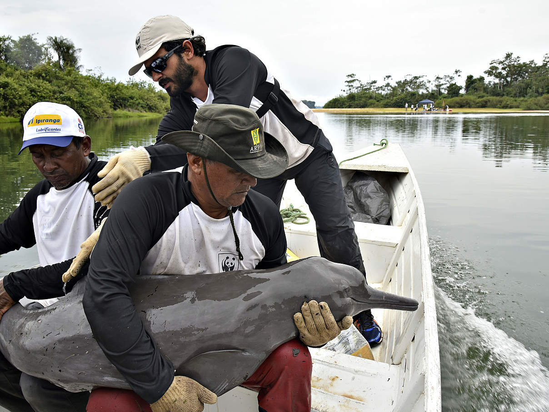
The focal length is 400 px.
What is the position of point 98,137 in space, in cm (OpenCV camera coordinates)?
(-1004, -390, 2266)

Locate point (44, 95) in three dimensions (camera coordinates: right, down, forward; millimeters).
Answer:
(-17888, -8617, 30953)

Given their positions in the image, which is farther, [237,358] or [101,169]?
[101,169]

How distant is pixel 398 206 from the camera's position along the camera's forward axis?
260 inches

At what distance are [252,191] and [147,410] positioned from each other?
1.27m

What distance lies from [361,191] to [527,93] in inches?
3408

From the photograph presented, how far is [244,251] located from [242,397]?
2.67 ft

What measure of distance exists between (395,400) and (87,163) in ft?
7.84

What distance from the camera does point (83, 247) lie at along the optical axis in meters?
2.06

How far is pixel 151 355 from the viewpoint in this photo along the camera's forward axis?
5.69ft

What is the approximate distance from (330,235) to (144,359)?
1.95m

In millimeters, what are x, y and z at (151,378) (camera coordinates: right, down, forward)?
(-525, 734, 1691)

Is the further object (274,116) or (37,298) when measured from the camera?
(274,116)

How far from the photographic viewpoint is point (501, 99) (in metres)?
73.9

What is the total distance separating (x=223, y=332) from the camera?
6.35 feet

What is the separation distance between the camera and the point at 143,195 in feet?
6.30

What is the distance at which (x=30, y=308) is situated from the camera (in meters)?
2.25

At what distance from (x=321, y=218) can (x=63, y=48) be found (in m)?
60.6

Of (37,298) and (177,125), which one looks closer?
(37,298)

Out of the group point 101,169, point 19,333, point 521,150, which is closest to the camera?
point 19,333

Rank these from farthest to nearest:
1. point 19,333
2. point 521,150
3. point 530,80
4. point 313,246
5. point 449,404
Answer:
point 530,80 → point 521,150 → point 313,246 → point 449,404 → point 19,333

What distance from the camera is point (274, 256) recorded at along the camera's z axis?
2.41 meters

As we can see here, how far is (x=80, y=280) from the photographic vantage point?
2139mm
